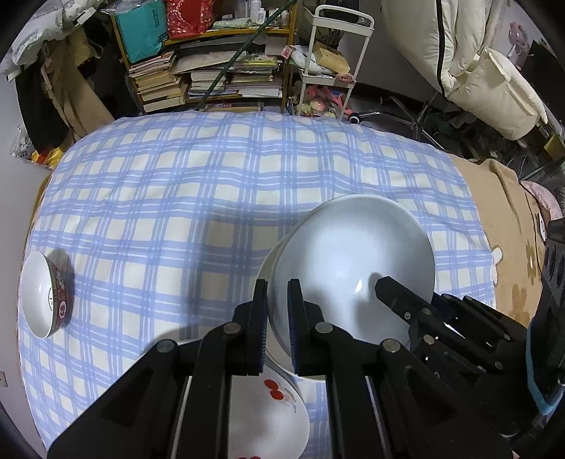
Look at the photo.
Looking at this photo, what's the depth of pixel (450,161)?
341 mm

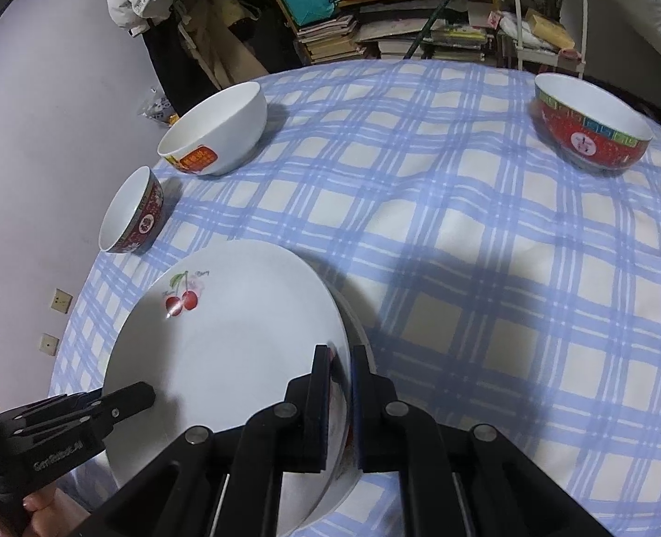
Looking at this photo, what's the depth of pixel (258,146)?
294 mm

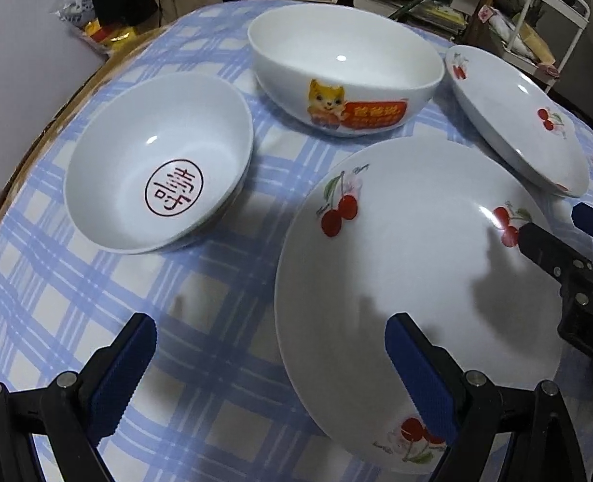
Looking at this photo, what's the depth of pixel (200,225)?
122 mm

